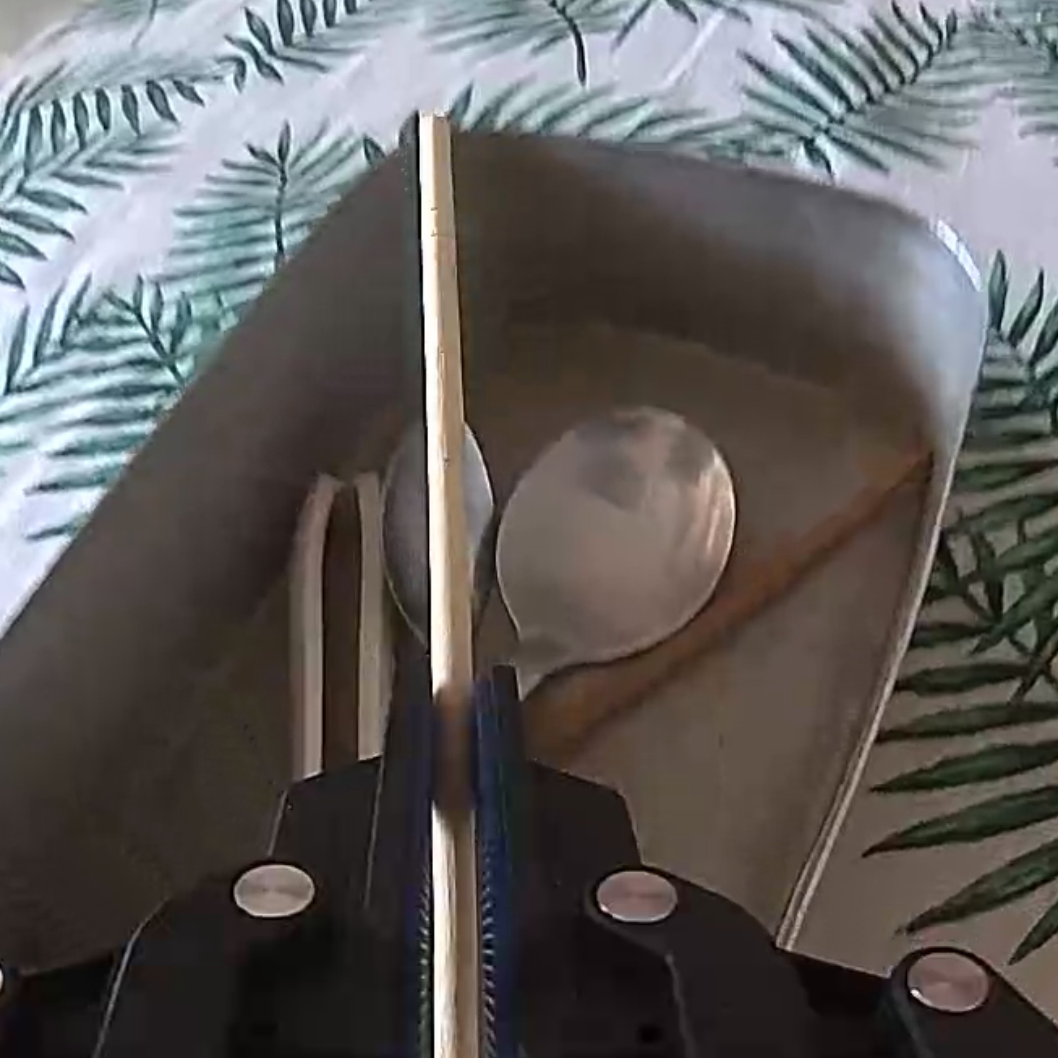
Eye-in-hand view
A hand reaching in from which edge of the photo is less likely to knock the brown chopstick located at (747, 592), left or right?
A: right
B: left
B
A pointer held at the brown chopstick located at (747, 592) should indicate the pale chopstick located at (441, 397). Which way in the image does it aim horizontally, right or left?
A: right
B: left
B
If a printer prints this photo starting from its top edge, which of the brown chopstick located at (747, 592) or the pale chopstick located at (441, 397) gets printed first?
A: the pale chopstick
B: the brown chopstick
A
